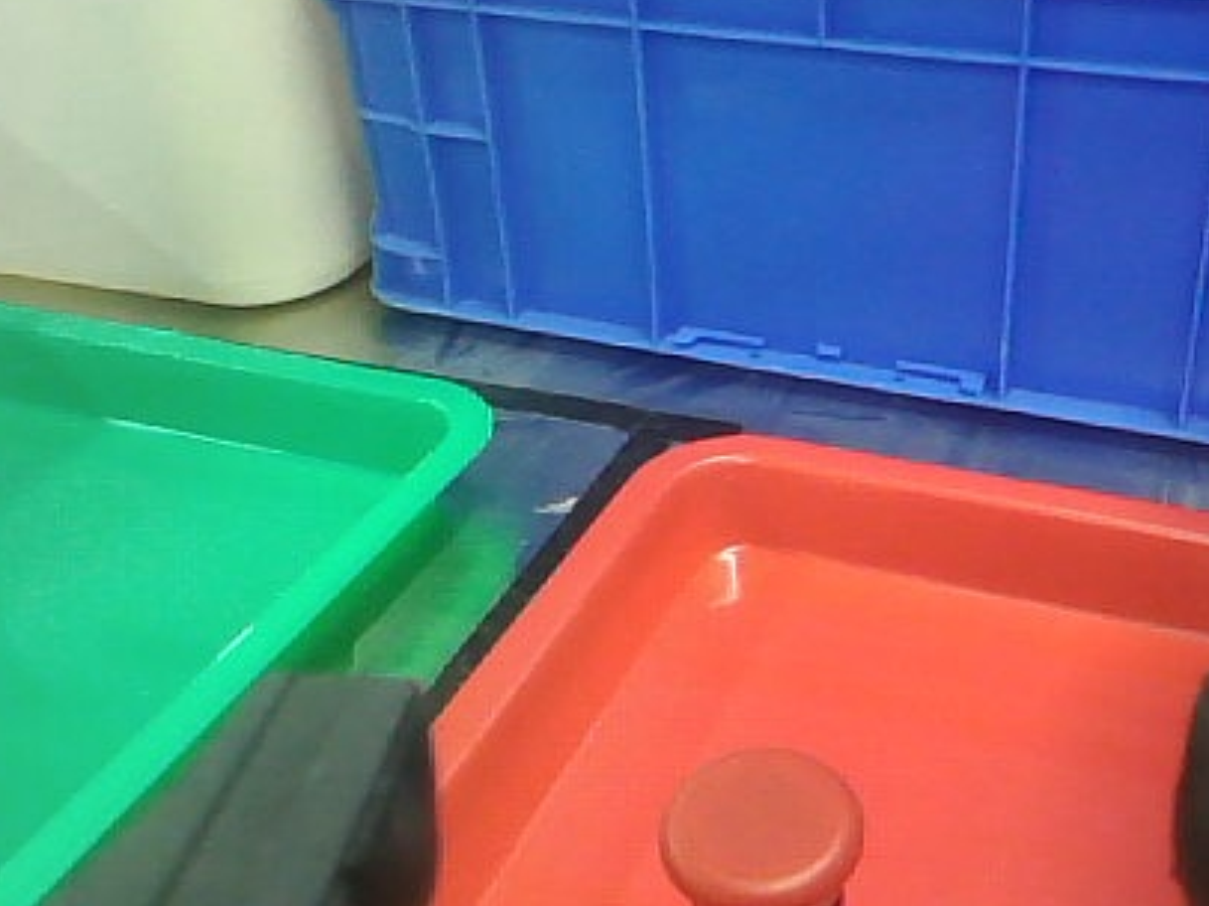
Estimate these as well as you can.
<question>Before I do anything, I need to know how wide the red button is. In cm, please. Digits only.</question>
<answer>3.6</answer>
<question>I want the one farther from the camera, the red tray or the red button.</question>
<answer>red tray</answer>
